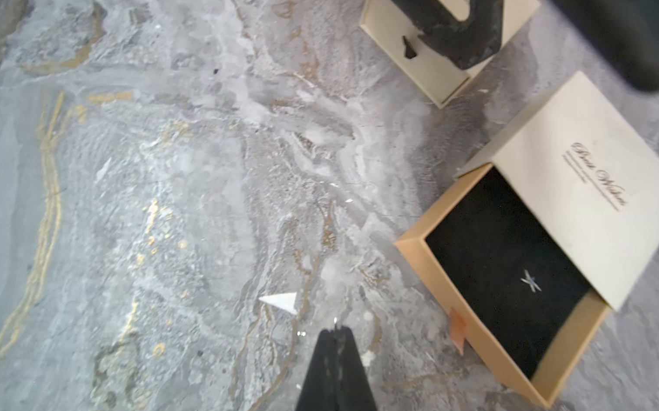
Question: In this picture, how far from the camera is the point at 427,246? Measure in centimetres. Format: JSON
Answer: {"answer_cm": 13.4}

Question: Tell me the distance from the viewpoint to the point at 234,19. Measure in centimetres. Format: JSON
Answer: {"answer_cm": 17.9}

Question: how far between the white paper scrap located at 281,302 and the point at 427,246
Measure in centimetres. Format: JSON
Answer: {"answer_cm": 7.8}

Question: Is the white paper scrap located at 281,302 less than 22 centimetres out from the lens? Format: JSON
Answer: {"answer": true}

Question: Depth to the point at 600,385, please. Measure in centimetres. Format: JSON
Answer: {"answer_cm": 17.5}

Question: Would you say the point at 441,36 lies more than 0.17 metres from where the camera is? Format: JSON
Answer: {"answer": false}

